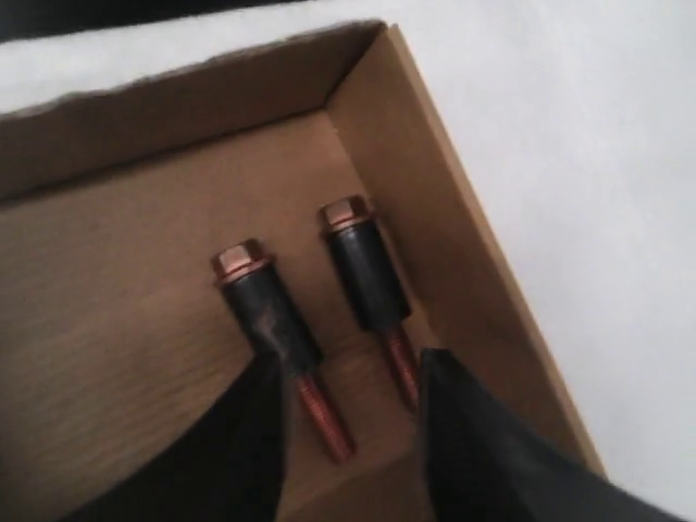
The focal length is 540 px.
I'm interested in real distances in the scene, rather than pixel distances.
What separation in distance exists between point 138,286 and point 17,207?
1.69 inches

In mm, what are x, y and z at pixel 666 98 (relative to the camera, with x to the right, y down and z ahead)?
(153, -67, 262)

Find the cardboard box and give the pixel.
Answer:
(457, 250)

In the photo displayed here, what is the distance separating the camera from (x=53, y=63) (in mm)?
173

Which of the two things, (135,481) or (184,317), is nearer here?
(135,481)

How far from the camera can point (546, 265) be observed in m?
0.23

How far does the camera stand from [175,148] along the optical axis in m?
0.18

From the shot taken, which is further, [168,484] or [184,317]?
[184,317]

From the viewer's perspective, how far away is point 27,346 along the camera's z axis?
164 mm

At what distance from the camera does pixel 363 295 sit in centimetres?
18.7

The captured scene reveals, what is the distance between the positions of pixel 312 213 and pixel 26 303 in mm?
95

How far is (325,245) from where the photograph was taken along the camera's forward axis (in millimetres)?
197

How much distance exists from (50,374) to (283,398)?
0.10 m

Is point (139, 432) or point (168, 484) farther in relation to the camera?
point (139, 432)

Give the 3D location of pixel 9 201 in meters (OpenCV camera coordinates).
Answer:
(-0.105, -0.011, 0.167)

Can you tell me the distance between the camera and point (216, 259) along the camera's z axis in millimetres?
177

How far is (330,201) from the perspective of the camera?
20.3 cm
